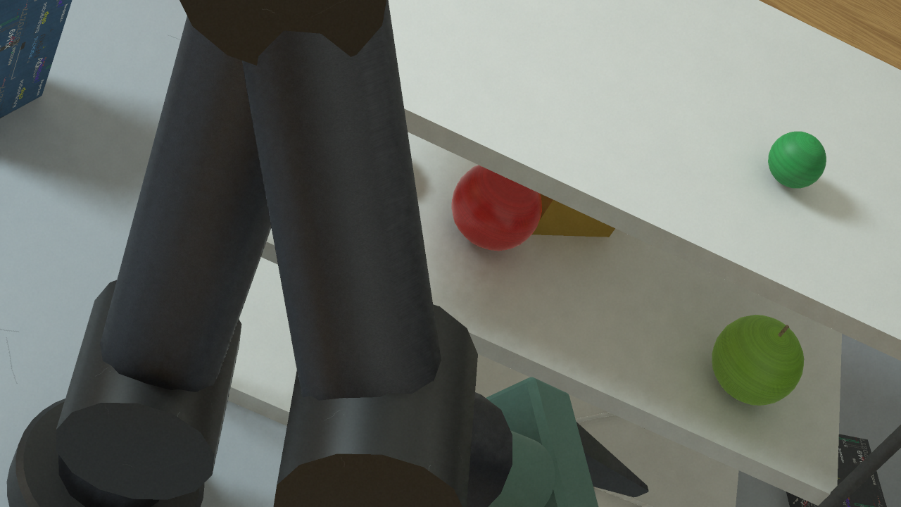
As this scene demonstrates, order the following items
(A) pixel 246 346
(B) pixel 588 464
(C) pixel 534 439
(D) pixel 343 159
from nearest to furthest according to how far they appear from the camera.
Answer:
1. (D) pixel 343 159
2. (C) pixel 534 439
3. (B) pixel 588 464
4. (A) pixel 246 346

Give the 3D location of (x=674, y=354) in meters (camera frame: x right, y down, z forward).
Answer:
(0.154, 0.069, 1.131)

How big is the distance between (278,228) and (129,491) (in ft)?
0.928

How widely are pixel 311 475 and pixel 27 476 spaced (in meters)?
0.320

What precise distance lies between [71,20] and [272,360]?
36.1 cm

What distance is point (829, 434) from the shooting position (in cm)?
114.1

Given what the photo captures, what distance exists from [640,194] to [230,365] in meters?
0.266

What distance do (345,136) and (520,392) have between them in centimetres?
26.2

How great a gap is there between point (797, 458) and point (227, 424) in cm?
39.2

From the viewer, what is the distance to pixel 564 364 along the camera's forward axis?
3.551 feet

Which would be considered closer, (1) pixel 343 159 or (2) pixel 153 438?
(1) pixel 343 159

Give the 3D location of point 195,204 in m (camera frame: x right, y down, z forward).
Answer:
(-0.127, -0.024, 0.822)

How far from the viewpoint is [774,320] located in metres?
1.110

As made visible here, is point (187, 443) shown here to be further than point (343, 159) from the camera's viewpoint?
Yes

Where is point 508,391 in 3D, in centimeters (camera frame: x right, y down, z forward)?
(3.3, 7.9, 95.0)

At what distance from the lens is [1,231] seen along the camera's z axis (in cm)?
117.7

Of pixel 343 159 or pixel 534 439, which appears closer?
pixel 343 159

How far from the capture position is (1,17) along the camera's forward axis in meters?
1.137

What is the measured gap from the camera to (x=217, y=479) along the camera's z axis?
1115 millimetres

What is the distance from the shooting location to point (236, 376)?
1.158 meters

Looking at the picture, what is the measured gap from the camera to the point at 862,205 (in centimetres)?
107.2

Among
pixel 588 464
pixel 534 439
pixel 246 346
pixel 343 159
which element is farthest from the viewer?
pixel 246 346

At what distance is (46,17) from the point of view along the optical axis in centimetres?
119.1
